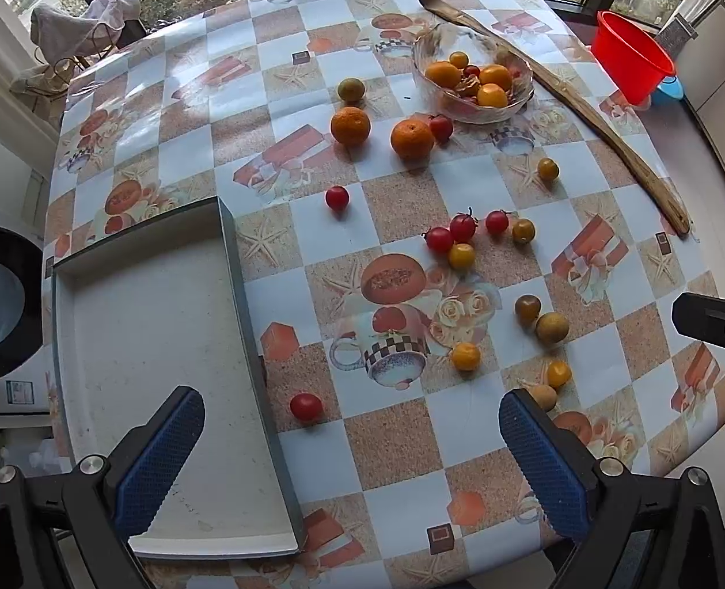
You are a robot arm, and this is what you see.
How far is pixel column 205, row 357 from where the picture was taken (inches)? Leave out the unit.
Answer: 10.8
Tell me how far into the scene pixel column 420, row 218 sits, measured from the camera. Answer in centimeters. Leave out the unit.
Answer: 29.9
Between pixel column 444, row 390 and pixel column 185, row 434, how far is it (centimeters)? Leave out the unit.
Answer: 21.3
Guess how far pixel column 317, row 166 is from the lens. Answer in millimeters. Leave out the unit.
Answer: 313
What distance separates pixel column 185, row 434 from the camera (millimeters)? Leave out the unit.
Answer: 95
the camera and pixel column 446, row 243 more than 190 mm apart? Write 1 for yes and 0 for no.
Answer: 1
